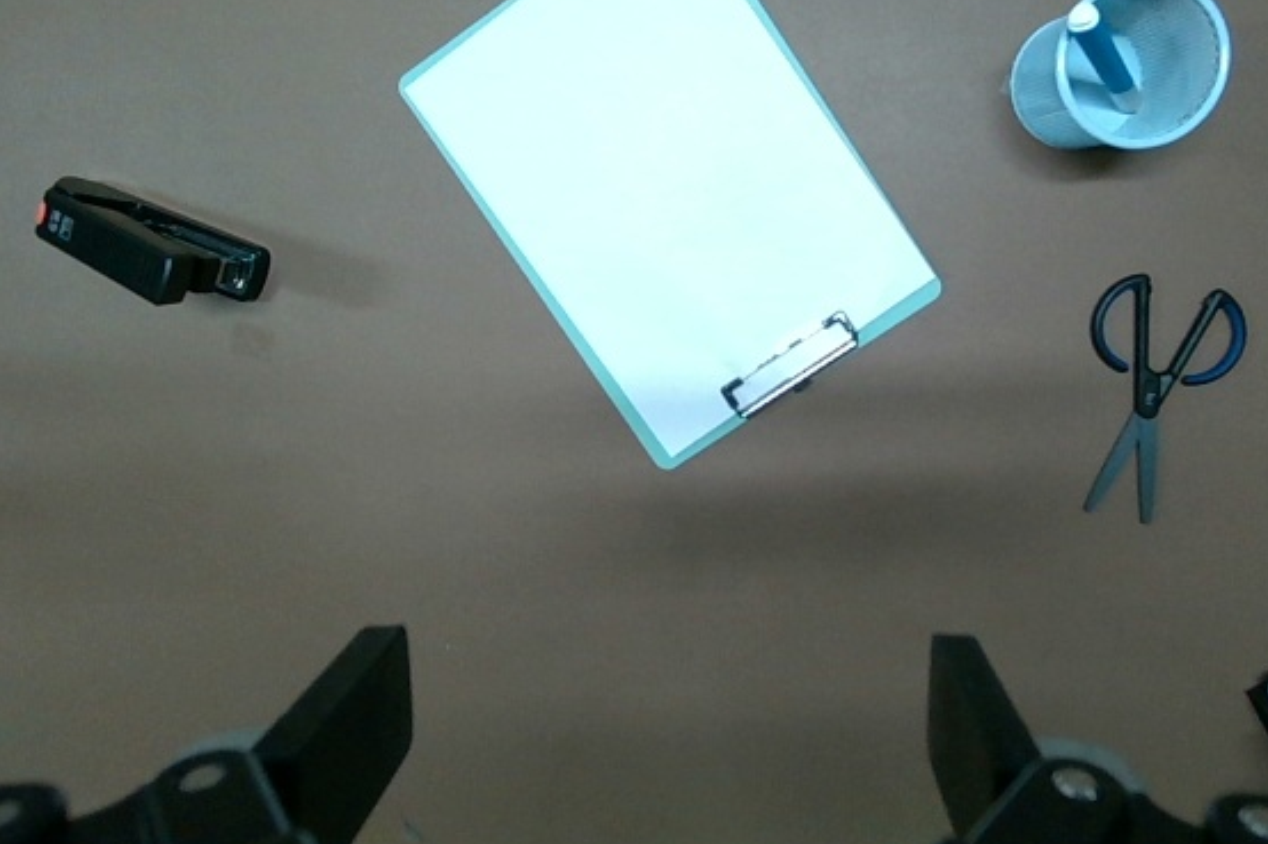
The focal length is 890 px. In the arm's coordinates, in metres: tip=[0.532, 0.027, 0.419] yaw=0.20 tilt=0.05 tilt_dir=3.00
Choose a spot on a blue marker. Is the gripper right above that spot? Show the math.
Blue marker: at (1088, 30)
Where the gripper would land: (746, 361)
Offset right in the image ≈ 0.179 m
Offset up in the image ≈ 0.182 m
Image right, in the arm's axes = (cos(yaw), sin(yaw)) = (cos(0.20), sin(0.20)) = (0.980, 0.199)
Image up, in the arm's axes = (-sin(yaw), cos(yaw)) = (-0.199, 0.980)
Move = offset right * image right + offset up * image up = 0.179 * (0.980, 0.199) + 0.182 * (-0.199, 0.980) = (0.139, 0.214) m
Goal = tip + move = (0.532, 0.027) + (0.139, 0.214) = (0.671, 0.241) m
Distance to move = sqrt(0.139^2 + 0.214^2) = 0.255 m
Lined up (within 0.02 m)? 0.255 >= 0.02, so no
